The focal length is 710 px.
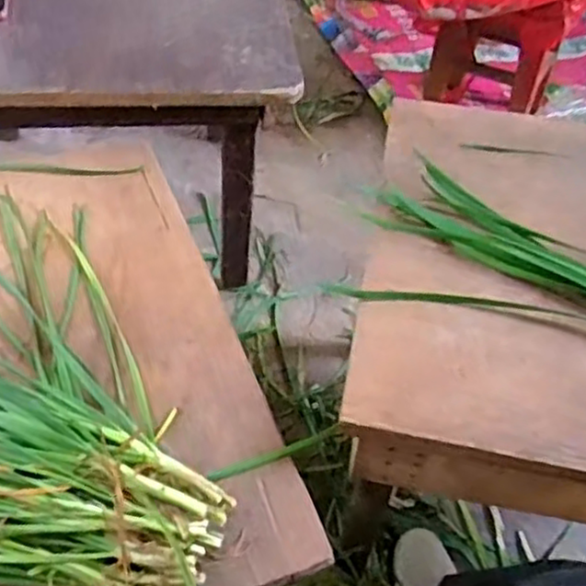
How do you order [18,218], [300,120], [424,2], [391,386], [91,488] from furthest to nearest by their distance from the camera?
[300,120] → [424,2] → [18,218] → [391,386] → [91,488]

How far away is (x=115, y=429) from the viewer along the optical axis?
1.754ft

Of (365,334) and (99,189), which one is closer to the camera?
(365,334)

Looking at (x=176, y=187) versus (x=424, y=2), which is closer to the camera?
(x=424, y=2)

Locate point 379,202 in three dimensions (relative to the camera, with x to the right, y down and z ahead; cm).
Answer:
(8.6, -9.0, 71.5)

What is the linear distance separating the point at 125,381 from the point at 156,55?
17.96 inches

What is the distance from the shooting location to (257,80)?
84.4 cm

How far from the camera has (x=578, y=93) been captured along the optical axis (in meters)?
1.522

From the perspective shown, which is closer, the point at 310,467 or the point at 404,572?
the point at 404,572

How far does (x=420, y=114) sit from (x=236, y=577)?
1.763 ft

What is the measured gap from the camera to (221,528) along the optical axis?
50.1 centimetres

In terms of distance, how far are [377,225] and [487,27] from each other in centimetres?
86.1

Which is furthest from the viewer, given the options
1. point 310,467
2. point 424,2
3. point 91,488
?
point 424,2

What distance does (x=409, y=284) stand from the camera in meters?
0.627

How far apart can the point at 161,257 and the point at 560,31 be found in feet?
3.060

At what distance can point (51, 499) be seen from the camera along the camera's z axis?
475 millimetres

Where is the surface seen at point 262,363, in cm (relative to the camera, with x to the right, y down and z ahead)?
(-4.6, 10.7, 107.8)

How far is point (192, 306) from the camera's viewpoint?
659mm

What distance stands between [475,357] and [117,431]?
287 mm

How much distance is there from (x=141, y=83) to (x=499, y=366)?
520 mm

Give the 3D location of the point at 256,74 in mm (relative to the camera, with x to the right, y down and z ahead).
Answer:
(-45, -265, 855)

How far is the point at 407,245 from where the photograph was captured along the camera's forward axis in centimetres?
65.9

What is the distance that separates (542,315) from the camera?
2.036ft
